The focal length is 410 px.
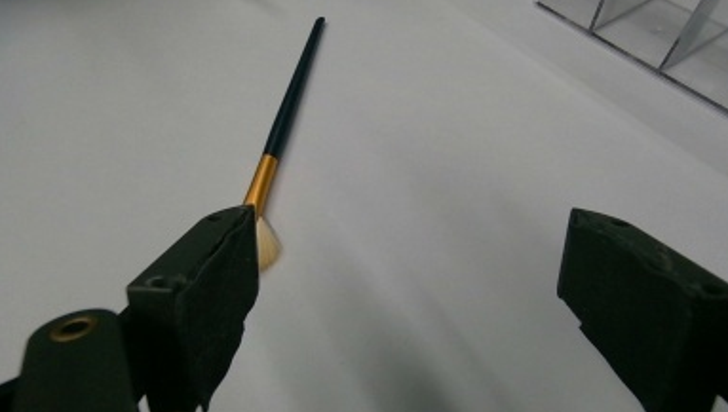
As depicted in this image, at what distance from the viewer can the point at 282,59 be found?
0.234 meters

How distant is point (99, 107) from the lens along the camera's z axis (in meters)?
0.229

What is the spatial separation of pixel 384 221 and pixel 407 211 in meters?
0.010

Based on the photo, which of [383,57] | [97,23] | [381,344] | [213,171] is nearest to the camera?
[381,344]

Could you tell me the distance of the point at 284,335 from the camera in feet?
0.483

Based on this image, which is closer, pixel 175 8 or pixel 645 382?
pixel 645 382

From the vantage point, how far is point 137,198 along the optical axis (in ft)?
0.622

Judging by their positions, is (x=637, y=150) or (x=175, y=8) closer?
(x=637, y=150)

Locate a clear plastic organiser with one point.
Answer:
(668, 27)

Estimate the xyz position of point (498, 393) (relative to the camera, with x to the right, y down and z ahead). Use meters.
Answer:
(0.042, 0.059, 0.129)

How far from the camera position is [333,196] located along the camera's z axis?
0.178 metres

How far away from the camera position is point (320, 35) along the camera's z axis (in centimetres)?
24.0

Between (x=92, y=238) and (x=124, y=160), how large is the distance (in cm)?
4.4

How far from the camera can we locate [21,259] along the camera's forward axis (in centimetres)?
17.9

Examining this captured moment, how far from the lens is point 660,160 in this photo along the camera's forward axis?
170 millimetres

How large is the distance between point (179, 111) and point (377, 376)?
17.0cm

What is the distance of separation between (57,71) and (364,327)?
250mm

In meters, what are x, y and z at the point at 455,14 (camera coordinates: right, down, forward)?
(0.054, -0.114, 0.241)
